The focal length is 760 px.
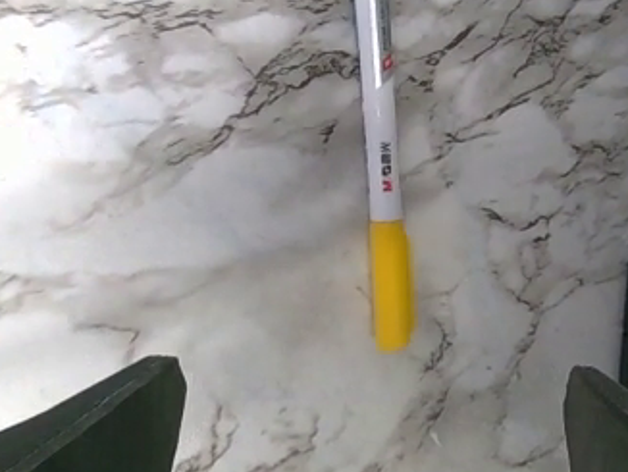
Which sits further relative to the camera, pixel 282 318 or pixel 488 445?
pixel 488 445

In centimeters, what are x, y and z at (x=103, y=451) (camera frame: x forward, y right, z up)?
(11.5, -3.1, -3.2)

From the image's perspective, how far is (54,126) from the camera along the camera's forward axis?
216 millimetres

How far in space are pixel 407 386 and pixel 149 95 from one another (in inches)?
4.89

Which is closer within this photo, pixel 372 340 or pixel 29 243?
pixel 29 243

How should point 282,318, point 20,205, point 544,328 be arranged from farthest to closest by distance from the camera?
point 544,328 → point 282,318 → point 20,205

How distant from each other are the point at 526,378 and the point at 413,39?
126mm

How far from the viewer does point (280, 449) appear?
0.812 feet

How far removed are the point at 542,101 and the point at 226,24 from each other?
0.11 metres

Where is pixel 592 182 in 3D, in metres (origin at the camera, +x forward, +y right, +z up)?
(0.261, 0.099, 0.019)

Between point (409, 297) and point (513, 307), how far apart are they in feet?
0.14

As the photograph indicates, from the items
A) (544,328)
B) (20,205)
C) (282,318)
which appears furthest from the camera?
(544,328)

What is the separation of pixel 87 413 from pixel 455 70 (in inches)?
6.59

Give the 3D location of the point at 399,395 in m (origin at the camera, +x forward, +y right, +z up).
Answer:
(0.255, 0.030, -0.055)

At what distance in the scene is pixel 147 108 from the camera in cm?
22.1

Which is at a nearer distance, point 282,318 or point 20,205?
point 20,205

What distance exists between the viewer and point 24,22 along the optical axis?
21.0cm

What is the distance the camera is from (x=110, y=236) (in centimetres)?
22.4

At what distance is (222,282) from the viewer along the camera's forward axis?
234 mm

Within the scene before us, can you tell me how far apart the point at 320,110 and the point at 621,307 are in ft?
0.45

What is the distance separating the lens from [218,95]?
0.23m

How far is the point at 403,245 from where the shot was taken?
0.795ft

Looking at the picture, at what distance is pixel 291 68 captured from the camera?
0.751ft
